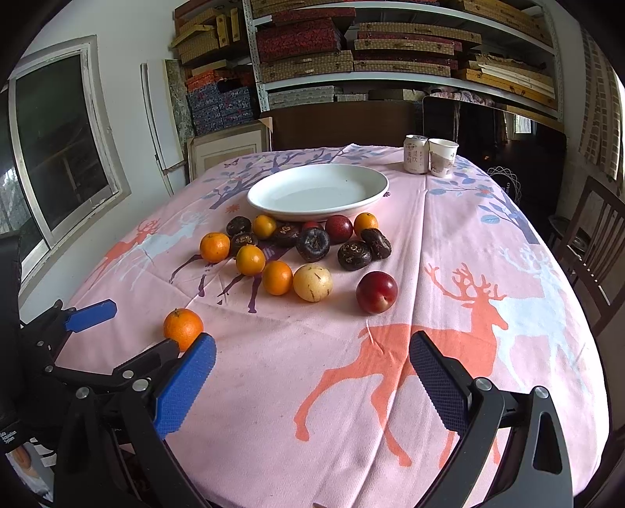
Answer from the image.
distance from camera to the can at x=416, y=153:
48.2cm
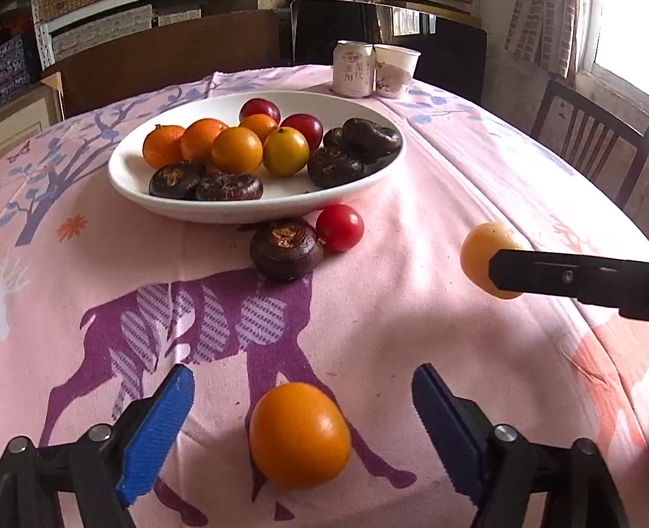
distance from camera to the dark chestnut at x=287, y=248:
16.9cm
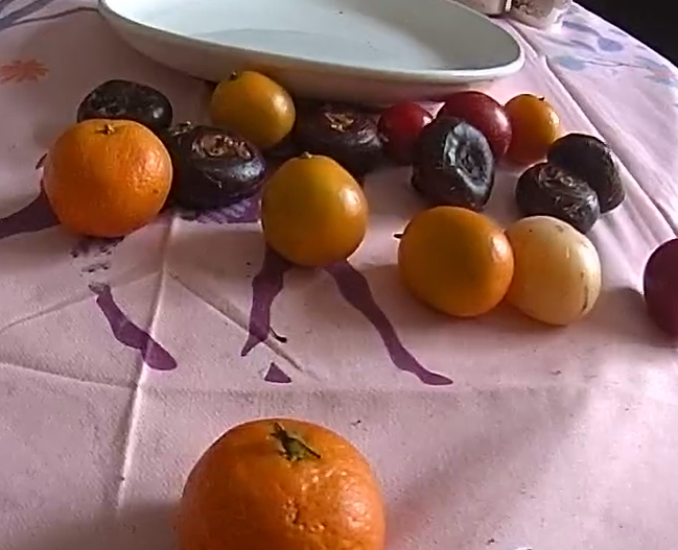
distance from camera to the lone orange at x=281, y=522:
11.5cm
